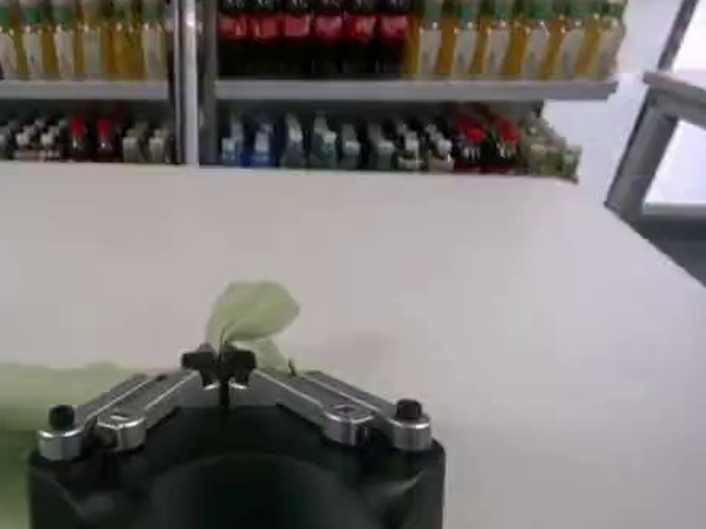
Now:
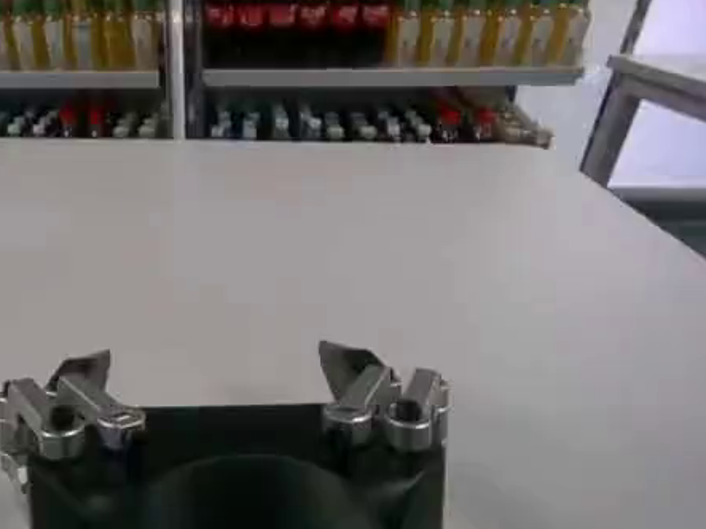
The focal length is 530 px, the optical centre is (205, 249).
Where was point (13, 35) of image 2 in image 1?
[23, 45]
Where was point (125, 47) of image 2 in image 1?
[135, 57]
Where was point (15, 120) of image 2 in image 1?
[24, 129]
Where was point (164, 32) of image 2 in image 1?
[176, 43]
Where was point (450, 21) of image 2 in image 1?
[473, 33]
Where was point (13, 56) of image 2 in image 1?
[23, 66]
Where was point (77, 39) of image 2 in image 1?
[86, 49]
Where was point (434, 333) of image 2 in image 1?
[440, 418]
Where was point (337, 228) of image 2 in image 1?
[338, 277]
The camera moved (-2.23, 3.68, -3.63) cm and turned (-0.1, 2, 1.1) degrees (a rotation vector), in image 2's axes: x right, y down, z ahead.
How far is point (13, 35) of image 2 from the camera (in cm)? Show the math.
Same point in image 1: (23, 45)
Lens distortion: small
Corrected for the turn = (23, 45) rotated by (0.1, -2, -1.1) degrees = (-2, 45)
Shift in x = -2 - 13 = -15 px
Pixels from centre = -2 - 205 = -207 px
Depth = (focal length · move right - pixels from centre · move ahead) / shift = (530 · (-2.23) - (-207) · (-3.63)) / (-15) = (-1181.9 - 751.41) / (-15) = -1933.31 / (-15) = 128.9 cm
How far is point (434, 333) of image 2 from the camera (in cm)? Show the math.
Same point in image 1: (440, 418)
Lens distortion: small
Corrected for the turn = (440, 418) rotated by (0.1, -2, -1.1) degrees = (421, 410)
Shift in y = 410 - 333 = 77 px
Pixels from centre = 410 - 249 = 161 px
Depth = (focal length · move down - pixels from centre · move ahead) / shift = (530 · 3.68 - 161 · (-3.63)) / 77 = (1950.4 - (-584.43)) / 77 = 2534.83 / 77 = 32.9 cm
